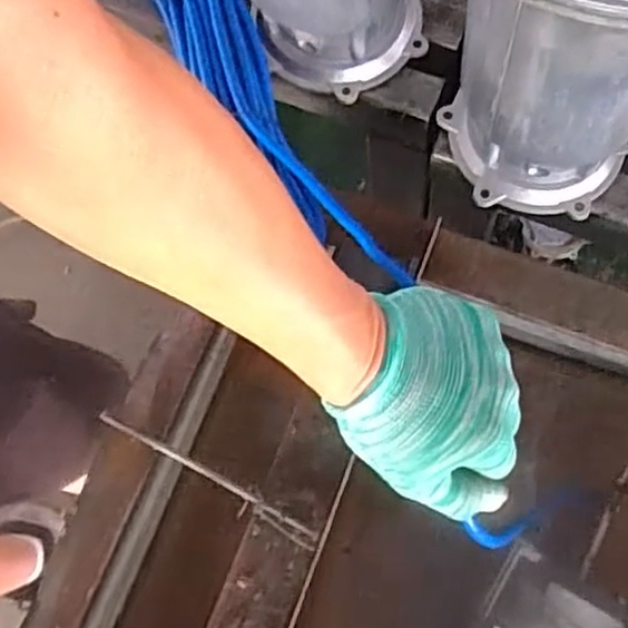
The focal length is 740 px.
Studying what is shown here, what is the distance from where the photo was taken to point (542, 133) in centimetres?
39.5

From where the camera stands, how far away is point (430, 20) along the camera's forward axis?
54.5 cm

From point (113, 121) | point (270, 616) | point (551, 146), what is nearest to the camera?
point (113, 121)

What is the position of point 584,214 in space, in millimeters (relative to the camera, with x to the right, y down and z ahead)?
(187, -68, 485)

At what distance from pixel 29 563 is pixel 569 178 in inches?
39.41

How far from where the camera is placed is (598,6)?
277 mm

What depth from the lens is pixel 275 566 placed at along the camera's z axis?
47.2cm

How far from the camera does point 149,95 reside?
25.6cm

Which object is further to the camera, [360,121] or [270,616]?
[360,121]

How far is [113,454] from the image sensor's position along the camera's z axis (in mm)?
499

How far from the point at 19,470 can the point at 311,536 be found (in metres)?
0.336

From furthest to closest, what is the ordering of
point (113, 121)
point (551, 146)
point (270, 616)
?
point (270, 616), point (551, 146), point (113, 121)

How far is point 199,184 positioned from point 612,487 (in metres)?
0.429

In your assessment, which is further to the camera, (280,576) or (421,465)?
(280,576)

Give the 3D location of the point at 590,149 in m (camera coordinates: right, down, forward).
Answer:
(0.159, -0.094, 0.401)

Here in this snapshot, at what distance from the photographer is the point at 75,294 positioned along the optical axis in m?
1.440

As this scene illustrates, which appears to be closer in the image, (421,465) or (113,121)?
(113,121)

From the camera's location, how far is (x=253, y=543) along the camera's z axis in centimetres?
47.8

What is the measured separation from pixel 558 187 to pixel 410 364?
177 mm

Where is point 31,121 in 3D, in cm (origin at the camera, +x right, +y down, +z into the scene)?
(-8.6, -6.1, 24.1)

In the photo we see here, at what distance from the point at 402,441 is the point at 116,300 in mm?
1119

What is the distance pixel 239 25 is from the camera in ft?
1.732

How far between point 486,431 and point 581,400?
200 millimetres
